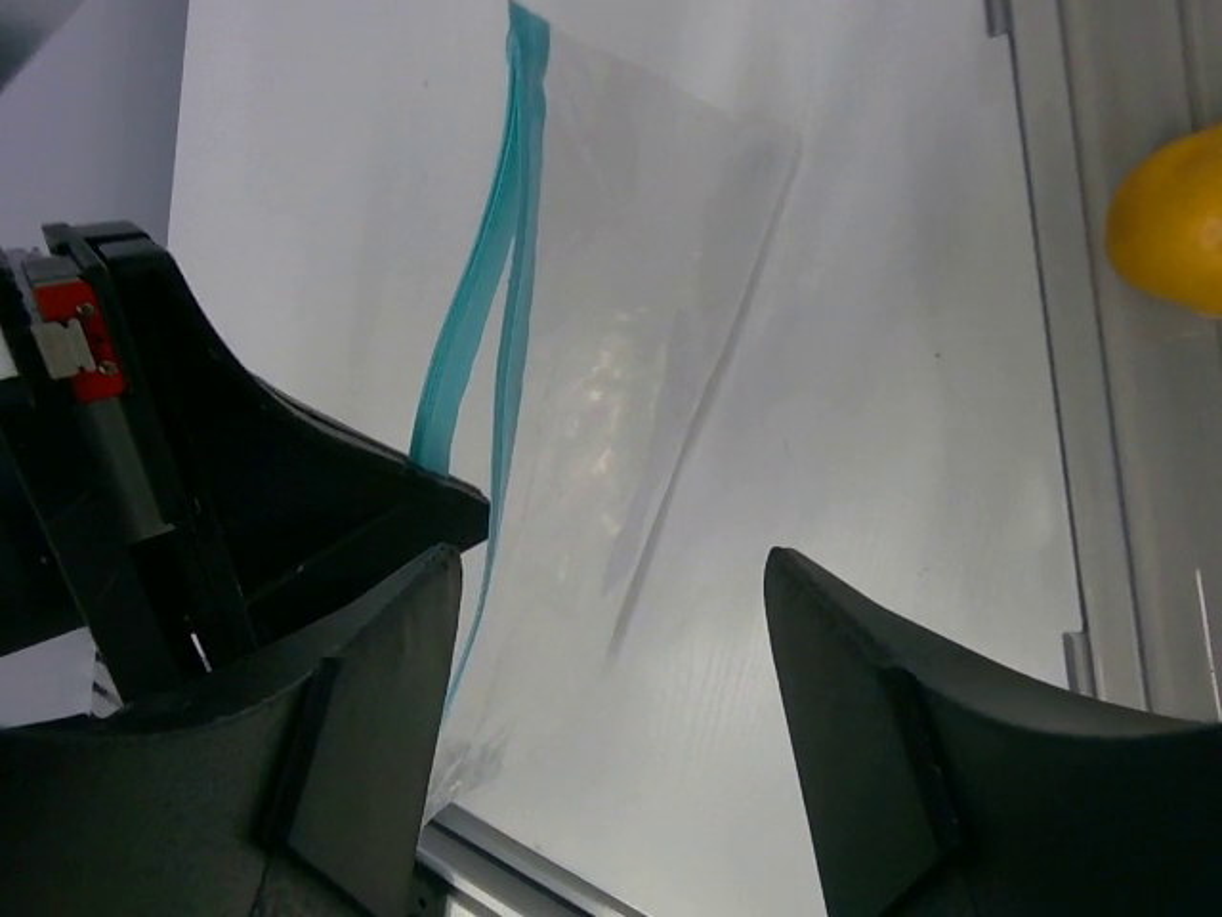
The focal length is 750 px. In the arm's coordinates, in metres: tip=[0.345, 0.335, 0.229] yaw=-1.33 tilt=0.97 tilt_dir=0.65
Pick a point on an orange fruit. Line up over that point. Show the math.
Orange fruit: at (1165, 218)
Spot straight below the gripper: (854, 503)
Gap right in the picture ≈ 0.109 m
Gap up in the picture ≈ 0.096 m
Picture right, in the arm's axes = (cos(yaw), sin(yaw)) = (cos(-1.33), sin(-1.33)) = (0.238, -0.971)
Picture up, in the arm's axes = (-sin(yaw), cos(yaw)) = (0.971, 0.238)
Move = gap right × picture right + gap up × picture up = 0.109 × (0.238, -0.971) + 0.096 × (0.971, 0.238) = (0.119, -0.083) m
Target = tip + move = (0.345, 0.335) + (0.119, -0.083) = (0.464, 0.252) m
Length of the move = √(0.119² + (-0.083)²) = 0.145 m
Lined up before moving (within 0.02 m)? 0.145 ≥ 0.02, so no
